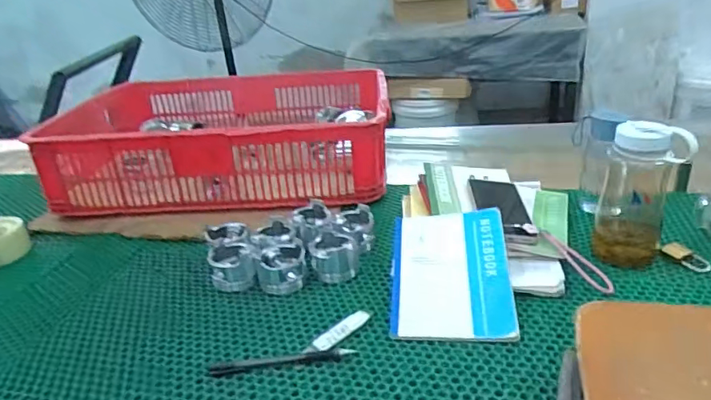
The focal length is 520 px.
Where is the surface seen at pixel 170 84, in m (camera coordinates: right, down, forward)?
(-0.420, -0.263, 1.191)

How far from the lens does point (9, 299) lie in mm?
723

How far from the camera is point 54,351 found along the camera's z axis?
1.977 ft

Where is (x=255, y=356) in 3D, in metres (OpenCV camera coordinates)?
(-0.109, 0.170, 0.568)

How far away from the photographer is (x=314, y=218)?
2.537 ft

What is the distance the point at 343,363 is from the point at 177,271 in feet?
1.03

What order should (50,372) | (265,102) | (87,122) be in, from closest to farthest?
(50,372), (87,122), (265,102)

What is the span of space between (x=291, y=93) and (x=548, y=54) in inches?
48.96

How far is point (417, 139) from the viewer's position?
1154mm

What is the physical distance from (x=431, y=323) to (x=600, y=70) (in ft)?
6.59

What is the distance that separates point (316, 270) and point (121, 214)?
1.316 feet

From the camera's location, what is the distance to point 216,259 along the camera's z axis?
67.5cm

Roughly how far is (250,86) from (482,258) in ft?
2.51

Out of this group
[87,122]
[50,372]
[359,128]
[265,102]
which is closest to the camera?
[50,372]

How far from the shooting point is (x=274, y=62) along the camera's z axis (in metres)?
2.59

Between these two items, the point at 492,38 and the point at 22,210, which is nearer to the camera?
the point at 22,210

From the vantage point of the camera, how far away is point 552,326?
57.4 cm

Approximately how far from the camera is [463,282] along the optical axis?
61.9 cm

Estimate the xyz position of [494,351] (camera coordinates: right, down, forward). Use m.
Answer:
(0.145, 0.158, 0.547)

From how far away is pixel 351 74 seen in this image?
1.15 metres

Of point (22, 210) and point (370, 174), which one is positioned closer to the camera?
point (370, 174)

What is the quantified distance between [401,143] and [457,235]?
18.87 inches

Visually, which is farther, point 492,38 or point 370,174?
point 492,38
